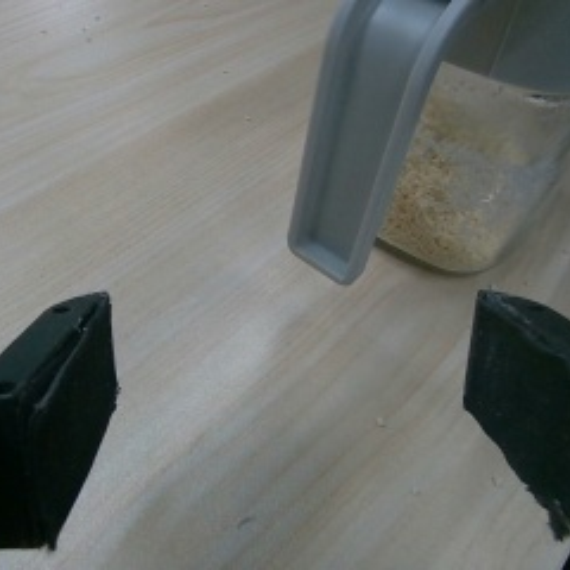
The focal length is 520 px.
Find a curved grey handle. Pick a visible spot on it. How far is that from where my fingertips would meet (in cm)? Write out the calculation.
Where the fingertips would meet: at (295, 319), depth: about 11.4 cm
Curved grey handle: at (390, 34), depth: about 9.9 cm
Ahead = object depth - fingertip depth = 9.9 - 11.4 = -1.5 cm
Right of the fingertips: about 1.7 cm
Down from the fingertips: about -5.6 cm
Straight-line distance = sqrt(ahead^2 + right^2 + down^2) = sqrt((-1.5)^2 + 1.7^2 + (-5.6)^2) = 6.0 cm
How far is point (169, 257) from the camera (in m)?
0.172
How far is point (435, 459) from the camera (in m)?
0.134
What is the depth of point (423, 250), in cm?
16.4
